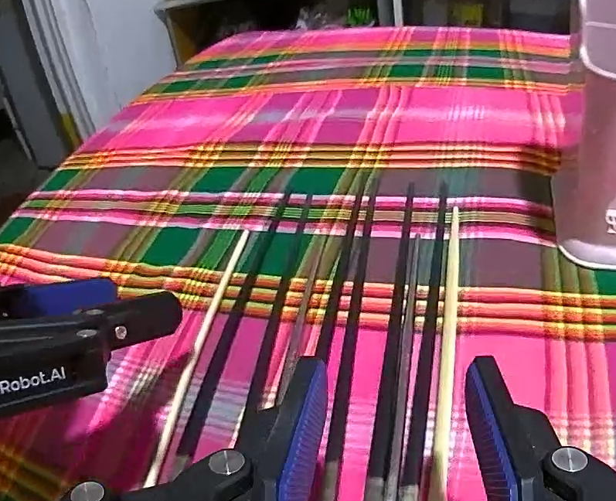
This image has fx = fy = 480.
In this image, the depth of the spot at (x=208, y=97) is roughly 50.8 cm.
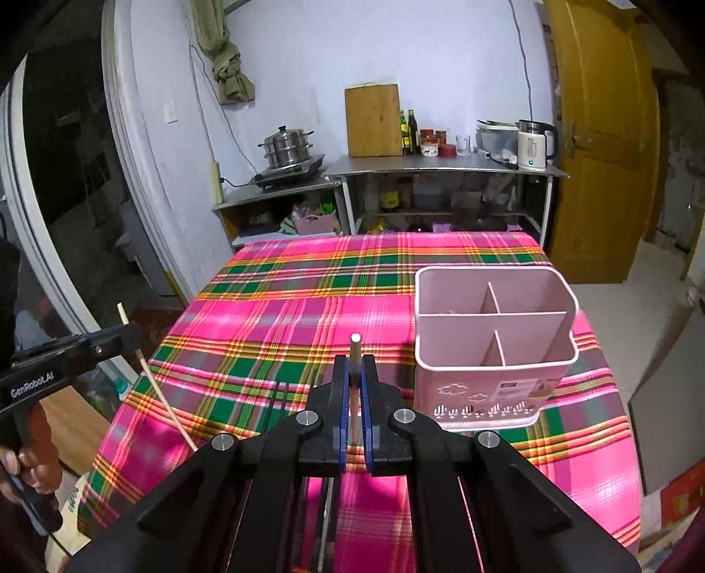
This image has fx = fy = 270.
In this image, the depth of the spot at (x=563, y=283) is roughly 19.9 cm.
